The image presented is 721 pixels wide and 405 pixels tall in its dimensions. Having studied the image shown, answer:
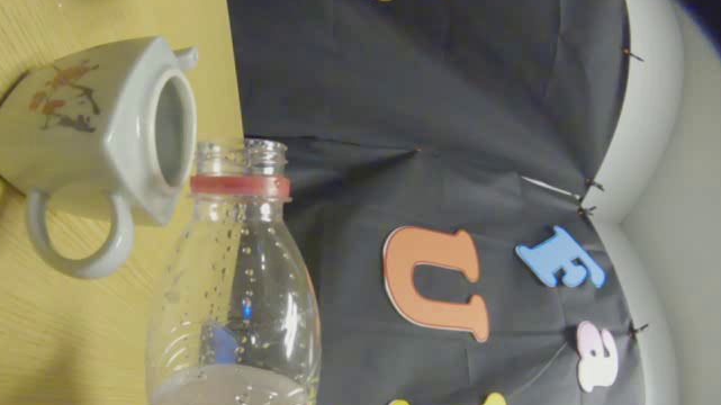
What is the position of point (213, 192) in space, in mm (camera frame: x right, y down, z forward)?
(-40, -4, 97)

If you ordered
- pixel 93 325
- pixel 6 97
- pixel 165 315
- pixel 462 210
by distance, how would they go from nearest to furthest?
1. pixel 165 315
2. pixel 6 97
3. pixel 93 325
4. pixel 462 210

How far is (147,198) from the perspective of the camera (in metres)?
0.15

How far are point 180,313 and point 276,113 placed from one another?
89.0cm

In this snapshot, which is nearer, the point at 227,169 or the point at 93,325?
the point at 227,169

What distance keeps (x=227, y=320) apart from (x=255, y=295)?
0.035ft

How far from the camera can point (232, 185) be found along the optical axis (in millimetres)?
98

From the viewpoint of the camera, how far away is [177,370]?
3.23 inches

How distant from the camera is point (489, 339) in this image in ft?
2.40

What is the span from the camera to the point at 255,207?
0.10 m

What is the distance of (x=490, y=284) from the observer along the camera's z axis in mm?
814

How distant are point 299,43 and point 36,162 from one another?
0.98 metres

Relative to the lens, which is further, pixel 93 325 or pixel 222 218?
pixel 93 325

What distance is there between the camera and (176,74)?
16.0 centimetres

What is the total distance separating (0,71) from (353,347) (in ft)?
2.16

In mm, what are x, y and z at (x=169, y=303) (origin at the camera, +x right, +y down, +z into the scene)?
(-52, 31, 89)

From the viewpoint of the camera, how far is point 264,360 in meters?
0.09

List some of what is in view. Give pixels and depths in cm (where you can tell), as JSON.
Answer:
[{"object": "red neck ring", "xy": [241, 187]}, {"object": "painted branch", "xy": [81, 119], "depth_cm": 11.0}]
